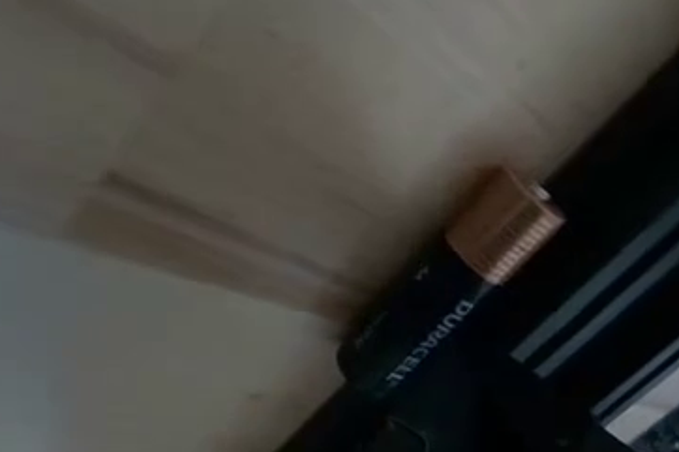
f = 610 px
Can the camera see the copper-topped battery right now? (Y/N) Y
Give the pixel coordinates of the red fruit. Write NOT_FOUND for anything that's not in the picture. NOT_FOUND
